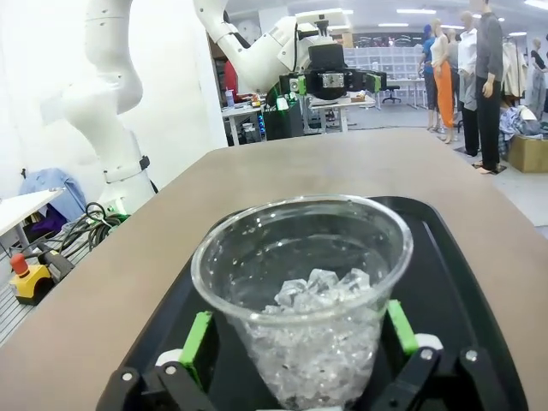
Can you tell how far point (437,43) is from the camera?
~298.3 centimeters
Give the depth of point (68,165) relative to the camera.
~196.0 centimeters
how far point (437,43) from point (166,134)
~337.2 centimeters
